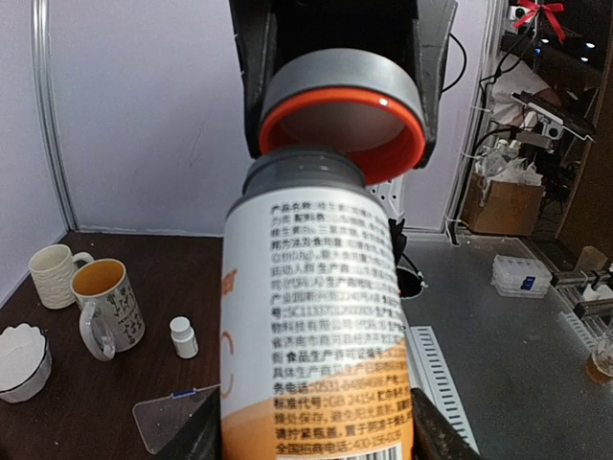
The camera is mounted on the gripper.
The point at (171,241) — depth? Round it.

Around 68 centimetres.

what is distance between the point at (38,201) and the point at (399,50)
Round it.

Approximately 85 centimetres.

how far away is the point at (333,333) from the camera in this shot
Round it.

The camera is 6 centimetres from the point at (333,333).

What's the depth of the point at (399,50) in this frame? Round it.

That's 14 centimetres.

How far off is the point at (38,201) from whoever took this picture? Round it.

Somewhere near 59 centimetres.

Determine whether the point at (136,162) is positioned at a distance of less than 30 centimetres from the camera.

no

